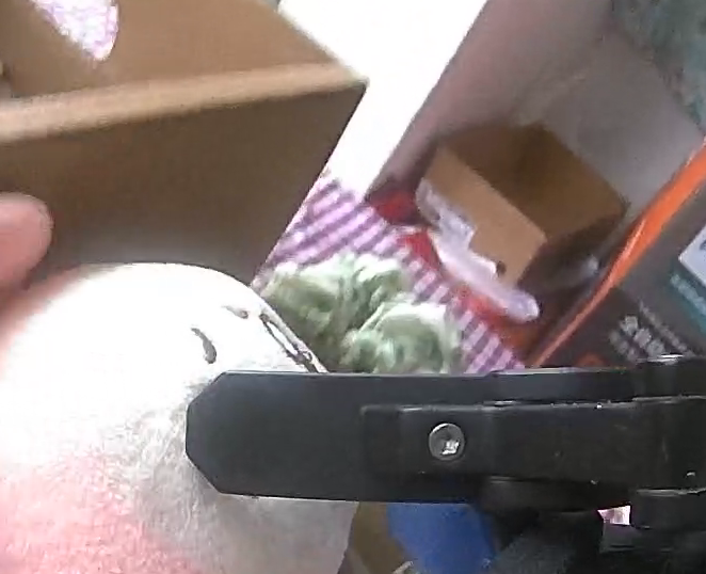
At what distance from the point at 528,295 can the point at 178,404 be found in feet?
3.22

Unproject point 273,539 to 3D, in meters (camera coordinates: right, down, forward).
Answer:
(-0.012, 0.040, 0.123)

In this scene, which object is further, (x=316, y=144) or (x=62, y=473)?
(x=316, y=144)

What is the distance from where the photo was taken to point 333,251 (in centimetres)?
37.1

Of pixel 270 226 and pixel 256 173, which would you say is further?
pixel 270 226

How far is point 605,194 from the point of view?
1.20m

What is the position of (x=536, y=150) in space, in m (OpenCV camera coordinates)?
(0.303, -0.214, 1.265)

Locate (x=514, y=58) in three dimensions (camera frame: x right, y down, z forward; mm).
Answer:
(242, -322, 1109)

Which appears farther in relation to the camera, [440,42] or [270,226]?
[440,42]

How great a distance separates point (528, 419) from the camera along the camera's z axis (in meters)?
0.09

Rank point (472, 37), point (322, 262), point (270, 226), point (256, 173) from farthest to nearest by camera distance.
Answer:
point (472, 37) → point (322, 262) → point (270, 226) → point (256, 173)

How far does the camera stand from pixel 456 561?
0.396ft

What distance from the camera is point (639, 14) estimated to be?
1265mm

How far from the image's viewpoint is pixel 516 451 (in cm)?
9.3

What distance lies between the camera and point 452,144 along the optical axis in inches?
45.03

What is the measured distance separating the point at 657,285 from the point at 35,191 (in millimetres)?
728

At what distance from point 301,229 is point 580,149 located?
106.0cm

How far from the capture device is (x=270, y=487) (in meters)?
0.11

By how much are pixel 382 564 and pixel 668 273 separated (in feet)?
2.06

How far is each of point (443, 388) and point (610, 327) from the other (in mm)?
757

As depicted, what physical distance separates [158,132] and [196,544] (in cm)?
9.1

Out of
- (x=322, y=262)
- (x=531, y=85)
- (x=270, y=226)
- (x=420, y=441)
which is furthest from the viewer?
(x=531, y=85)

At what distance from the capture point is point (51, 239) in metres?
0.16
